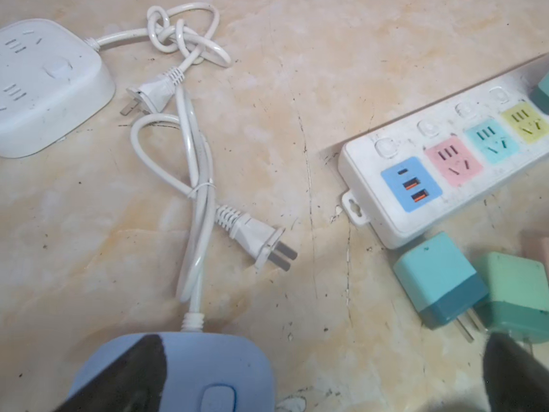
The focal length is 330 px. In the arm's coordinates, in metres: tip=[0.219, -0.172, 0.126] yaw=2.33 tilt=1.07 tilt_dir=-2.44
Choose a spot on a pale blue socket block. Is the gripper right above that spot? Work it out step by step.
Pale blue socket block: pixel (204, 395)
Spot straight below the gripper: (301, 380)
Gap right in the image ≈ -0.049 m
Gap up in the image ≈ -0.008 m
Image right, in the arm's axes = (cos(yaw), sin(yaw)) = (cos(2.33), sin(2.33)) = (-0.688, 0.725)
Image up, in the arm's axes = (-sin(yaw), cos(yaw)) = (-0.725, -0.688)
Move = gap right * image right + gap up * image up = -0.049 * (-0.688, 0.725) + (-0.008) * (-0.725, -0.688) = (0.040, -0.030) m
New position = tip + move = (0.219, -0.172) + (0.040, -0.030) = (0.259, -0.202) m
Length of the move = sqrt(0.040^2 + (-0.030)^2) = 0.050 m
Lined up (within 0.02 m)? 0.050 >= 0.02, so no
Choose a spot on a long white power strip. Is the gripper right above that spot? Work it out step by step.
Long white power strip: pixel (480, 167)
Spot straight below the gripper: (301, 380)
Gap right in the image ≈ 0.128 m
Gap up in the image ≈ 0.126 m
Image right, in the arm's axes = (cos(yaw), sin(yaw)) = (cos(2.33), sin(2.33)) = (-0.688, 0.725)
Image up, in the arm's axes = (-sin(yaw), cos(yaw)) = (-0.725, -0.688)
Move = gap right * image right + gap up * image up = 0.128 * (-0.688, 0.725) + 0.126 * (-0.725, -0.688) = (-0.179, 0.006) m
New position = tip + move = (0.219, -0.172) + (-0.179, 0.006) = (0.040, -0.166) m
Length of the move = sqrt((-0.179)^2 + 0.006^2) = 0.179 m
Lined up (within 0.02 m)? 0.179 >= 0.02, so no
